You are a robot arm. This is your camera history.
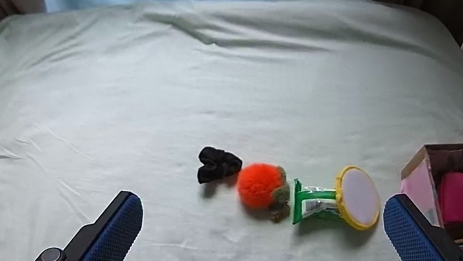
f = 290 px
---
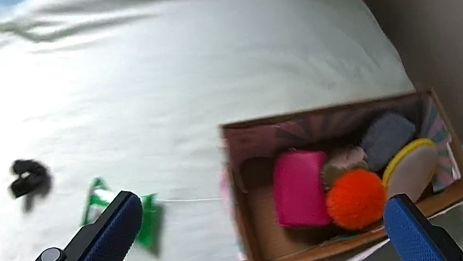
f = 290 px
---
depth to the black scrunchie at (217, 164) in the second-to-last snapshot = 45.5 centimetres
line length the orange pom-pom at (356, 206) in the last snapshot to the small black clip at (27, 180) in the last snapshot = 46.6 centimetres
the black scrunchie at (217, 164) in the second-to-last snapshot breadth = 6.6 centimetres
